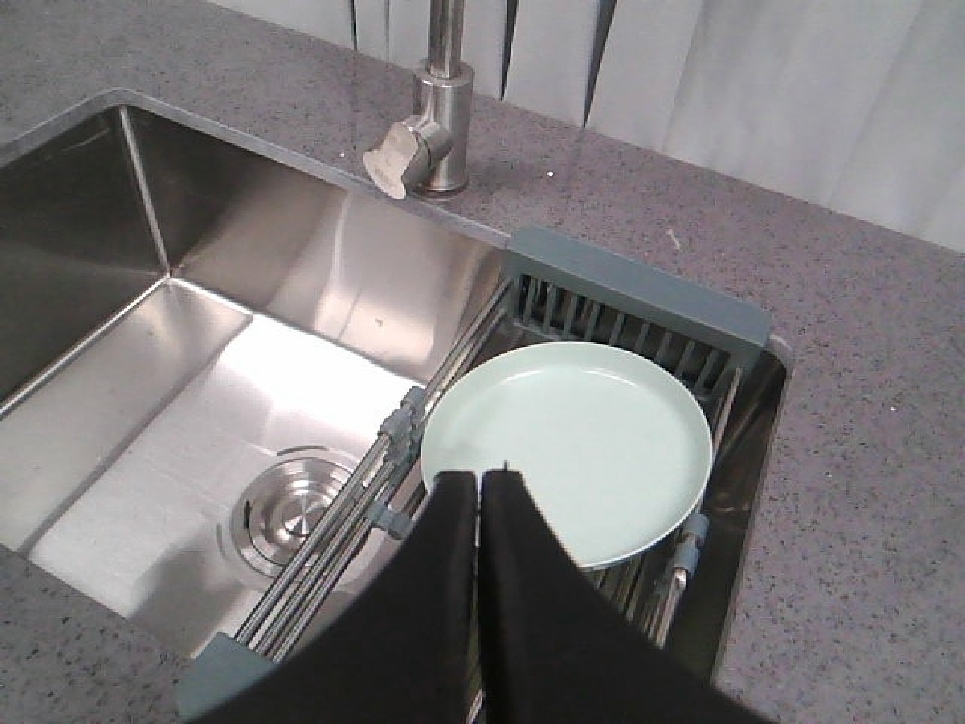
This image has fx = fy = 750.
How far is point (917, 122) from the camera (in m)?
0.549
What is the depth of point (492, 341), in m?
0.556
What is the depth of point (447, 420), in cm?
50.0
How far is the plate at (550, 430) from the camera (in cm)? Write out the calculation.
Real size ≈ 17.5 cm
Opposite edges: (458, 382), (694, 505)
Size in pixels = √((694 − 458)² + (505 − 382)²) = 266 px
Depth = focal length × real size ÷ size in pixels = 750 × 17.5 ÷ 266 = 49.3 cm
